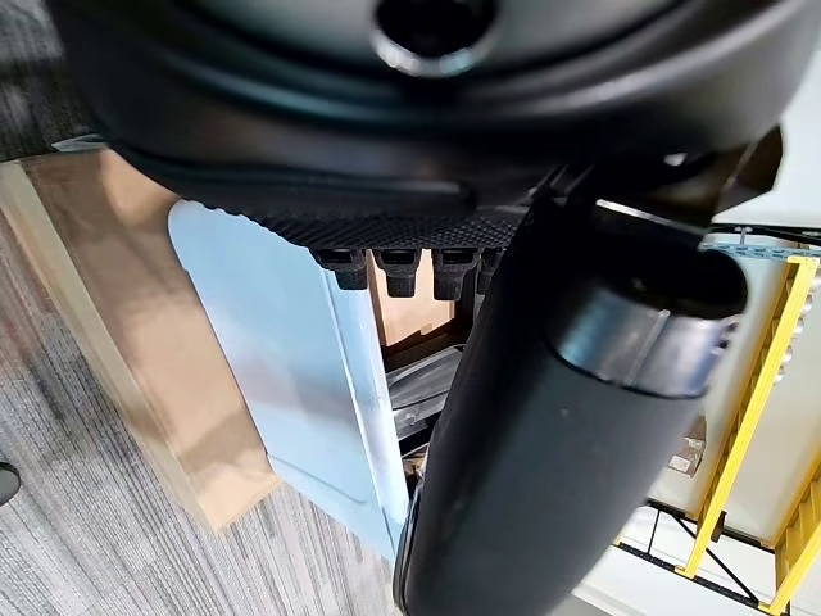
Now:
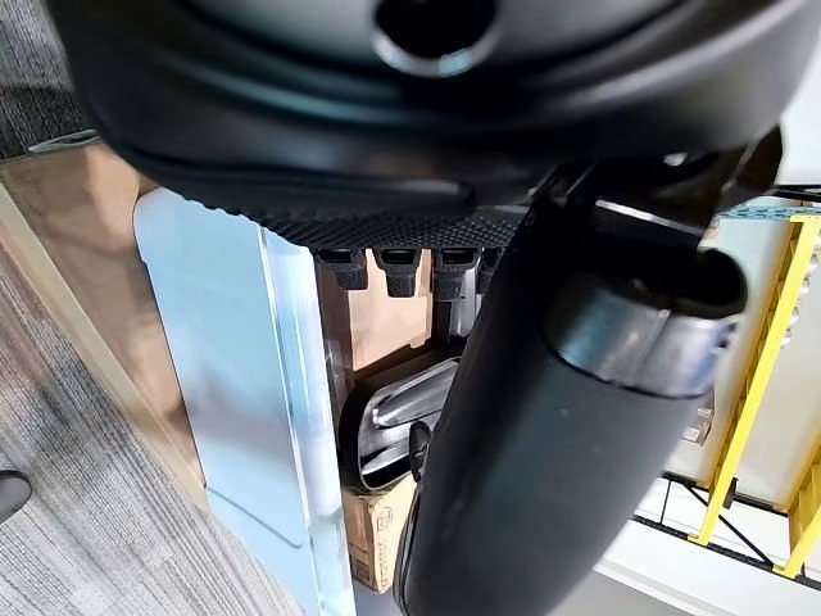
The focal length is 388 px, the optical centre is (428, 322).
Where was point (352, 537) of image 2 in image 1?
hidden
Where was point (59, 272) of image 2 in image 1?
[72, 268]
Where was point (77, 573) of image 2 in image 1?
[58, 571]
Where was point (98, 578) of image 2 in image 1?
[78, 578]
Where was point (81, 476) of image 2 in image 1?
[71, 473]
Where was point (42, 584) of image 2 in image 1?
[22, 581]
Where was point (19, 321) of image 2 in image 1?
[25, 313]
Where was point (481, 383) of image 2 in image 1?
on the gripper
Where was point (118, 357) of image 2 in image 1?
[123, 355]
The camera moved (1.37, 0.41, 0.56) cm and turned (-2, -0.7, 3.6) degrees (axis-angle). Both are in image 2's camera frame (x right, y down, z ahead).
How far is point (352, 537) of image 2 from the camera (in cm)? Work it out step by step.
In image 1: hidden, so can't triangulate
Estimated depth ≈ 47.4 cm
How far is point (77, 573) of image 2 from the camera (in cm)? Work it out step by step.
In image 1: (58, 571)
Lens distortion: small
With the camera's turn undone = (58, 571) rotated by (2, 0.7, -3.6) degrees = (90, 571)
Disparity in x = 90 - 77 = 13 px
Pixels from centre = 90 - 428 = -338 px
Depth = (focal length × move right - pixels from centre × move ahead) / disparity = (388 × 1.37 - (-338) × 0.56) / 13 = (531.56 - (-189.28)) / 13 = 720.84 / 13 = 55.4 cm
